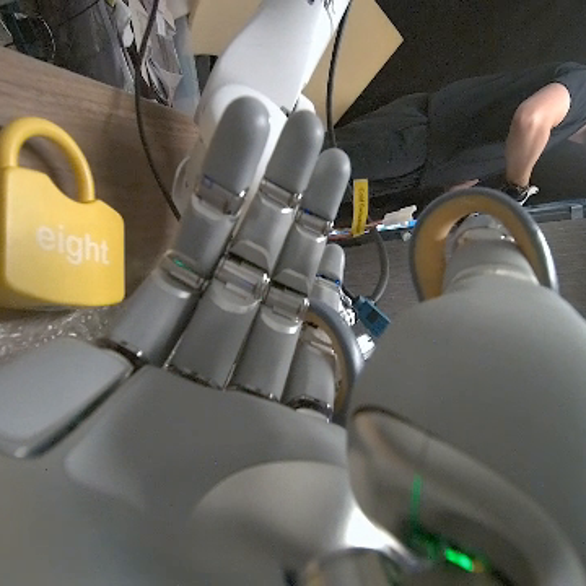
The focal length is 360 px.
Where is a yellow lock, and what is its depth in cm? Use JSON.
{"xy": [33, 238], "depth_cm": 14.5}
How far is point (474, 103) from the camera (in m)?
1.258
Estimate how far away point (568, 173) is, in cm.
170.0
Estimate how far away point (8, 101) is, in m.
0.169
